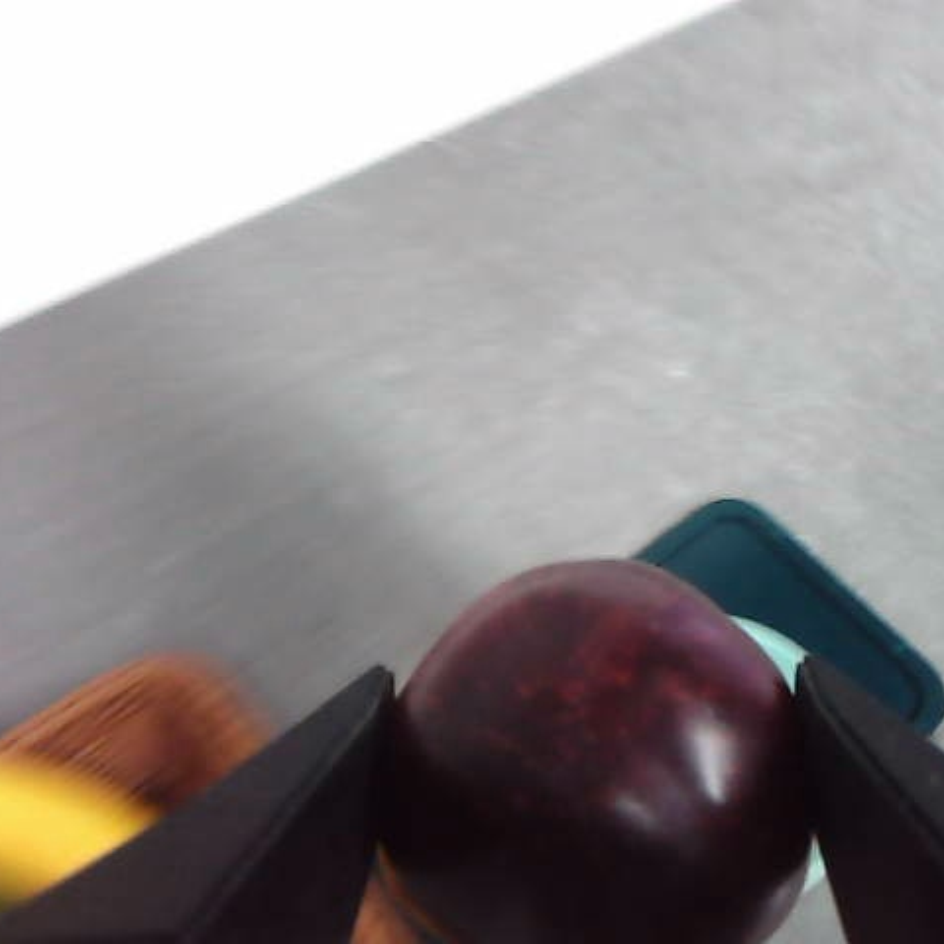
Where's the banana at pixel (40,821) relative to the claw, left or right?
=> left
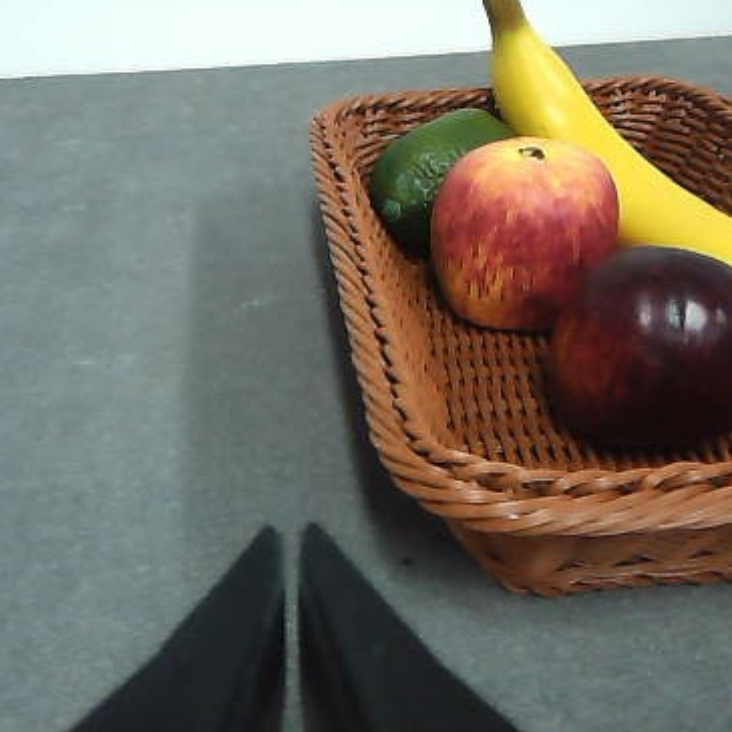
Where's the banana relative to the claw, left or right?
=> right
